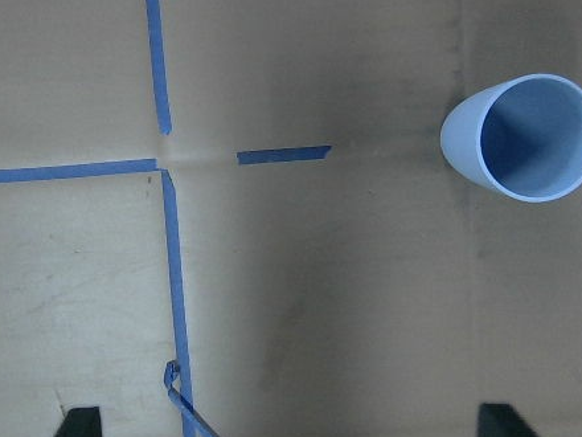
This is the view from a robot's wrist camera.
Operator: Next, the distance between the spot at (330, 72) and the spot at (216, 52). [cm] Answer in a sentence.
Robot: Between the spot at (330, 72) and the spot at (216, 52), the distance is 8.9cm.
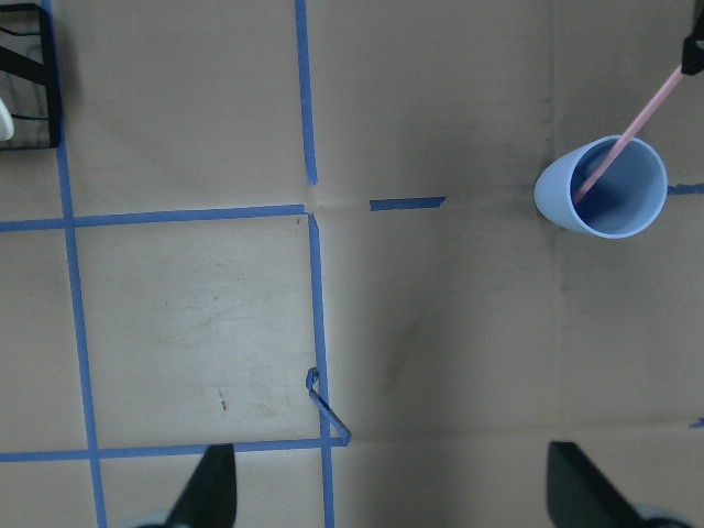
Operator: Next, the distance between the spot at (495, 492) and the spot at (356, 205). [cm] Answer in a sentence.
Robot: Between the spot at (495, 492) and the spot at (356, 205), the distance is 32.9cm.
